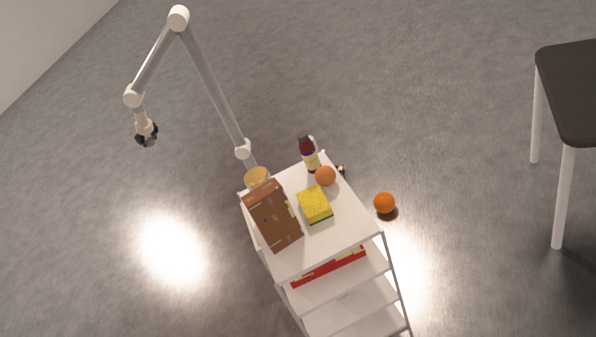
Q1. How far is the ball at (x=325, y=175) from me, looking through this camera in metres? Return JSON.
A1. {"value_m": 1.14}

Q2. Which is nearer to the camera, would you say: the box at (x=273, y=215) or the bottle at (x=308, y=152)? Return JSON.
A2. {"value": "box"}

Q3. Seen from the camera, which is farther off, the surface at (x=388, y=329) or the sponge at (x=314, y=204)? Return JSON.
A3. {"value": "surface at (x=388, y=329)"}

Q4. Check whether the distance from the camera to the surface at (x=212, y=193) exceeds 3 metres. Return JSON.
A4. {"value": false}

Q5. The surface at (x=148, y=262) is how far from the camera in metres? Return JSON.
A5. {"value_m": 1.85}

